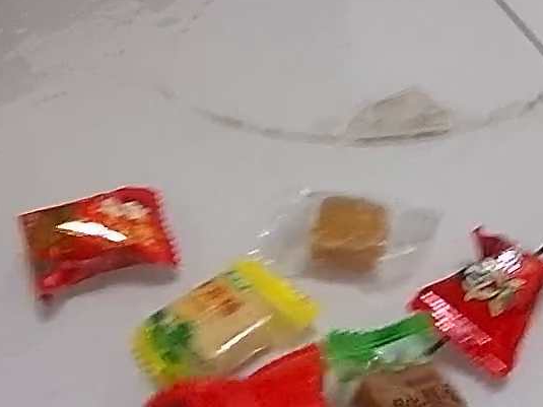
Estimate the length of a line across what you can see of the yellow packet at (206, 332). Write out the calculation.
Real size ≈ 4.9 cm
Edge pixels: (137, 365), (299, 289)
Apparent size = sqrt((299 - 137)^2 + (365 - 289)^2) = 179 px
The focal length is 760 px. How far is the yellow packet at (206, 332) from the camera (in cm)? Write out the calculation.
Distance from the camera = focal length * real size / apparent size = 760 * 4.9 / 179 = 20.8 cm
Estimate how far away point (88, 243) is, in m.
0.221
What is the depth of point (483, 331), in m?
0.187
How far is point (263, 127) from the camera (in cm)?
27.1
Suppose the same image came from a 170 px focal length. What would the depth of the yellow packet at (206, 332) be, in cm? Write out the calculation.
Distance from the camera = focal length * real size / apparent size = 170 * 4.9 / 179 = 4.7 cm
